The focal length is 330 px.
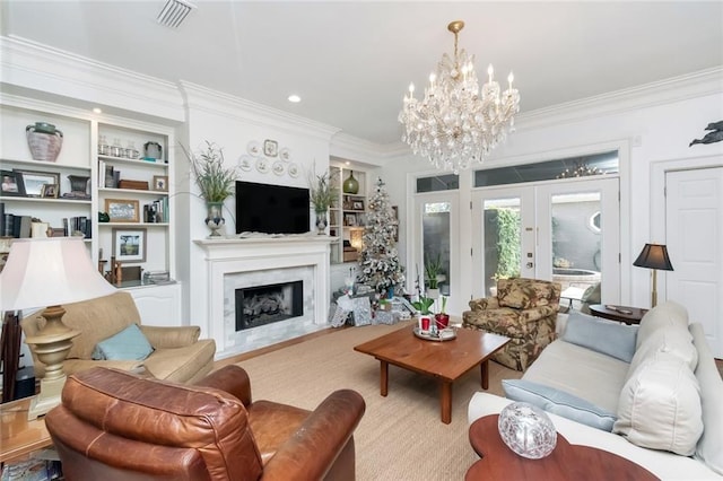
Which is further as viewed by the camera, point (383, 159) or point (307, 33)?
point (383, 159)

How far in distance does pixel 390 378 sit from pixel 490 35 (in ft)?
9.98

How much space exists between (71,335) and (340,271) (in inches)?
166

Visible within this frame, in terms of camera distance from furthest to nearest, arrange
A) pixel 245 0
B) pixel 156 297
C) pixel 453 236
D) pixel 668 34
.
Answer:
pixel 453 236
pixel 156 297
pixel 668 34
pixel 245 0

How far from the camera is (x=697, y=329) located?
212 centimetres

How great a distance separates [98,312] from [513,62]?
4069 mm

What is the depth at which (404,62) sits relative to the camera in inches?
118

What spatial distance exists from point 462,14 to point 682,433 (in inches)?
102

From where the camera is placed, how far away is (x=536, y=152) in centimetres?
436

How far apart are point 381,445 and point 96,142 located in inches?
153

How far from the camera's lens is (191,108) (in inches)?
141

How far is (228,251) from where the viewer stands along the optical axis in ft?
12.6

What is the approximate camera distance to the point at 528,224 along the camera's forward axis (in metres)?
4.43

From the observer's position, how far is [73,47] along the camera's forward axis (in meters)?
2.76

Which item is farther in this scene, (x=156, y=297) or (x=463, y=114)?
(x=156, y=297)

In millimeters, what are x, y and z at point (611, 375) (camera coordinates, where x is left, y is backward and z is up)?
(-1627, -2145, -878)

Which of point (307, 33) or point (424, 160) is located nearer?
point (307, 33)

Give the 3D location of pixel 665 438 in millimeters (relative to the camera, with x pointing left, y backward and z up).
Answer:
(-1087, -1178, -708)

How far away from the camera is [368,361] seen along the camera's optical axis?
136 inches

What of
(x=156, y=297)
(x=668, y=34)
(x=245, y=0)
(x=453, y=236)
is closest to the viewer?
(x=245, y=0)

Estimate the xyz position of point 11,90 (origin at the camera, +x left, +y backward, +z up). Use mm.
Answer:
(3018, -2846, 1292)

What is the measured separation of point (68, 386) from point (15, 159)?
10.2ft

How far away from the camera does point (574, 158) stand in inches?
163
